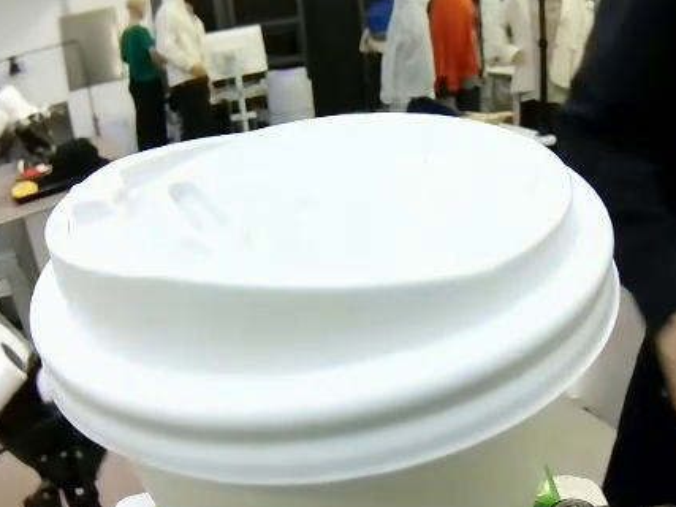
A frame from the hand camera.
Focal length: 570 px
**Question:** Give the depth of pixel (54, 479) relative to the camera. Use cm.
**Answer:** roughly 39 cm

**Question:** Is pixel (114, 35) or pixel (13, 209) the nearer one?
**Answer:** pixel (13, 209)

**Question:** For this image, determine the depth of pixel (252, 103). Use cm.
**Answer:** roughly 528 cm

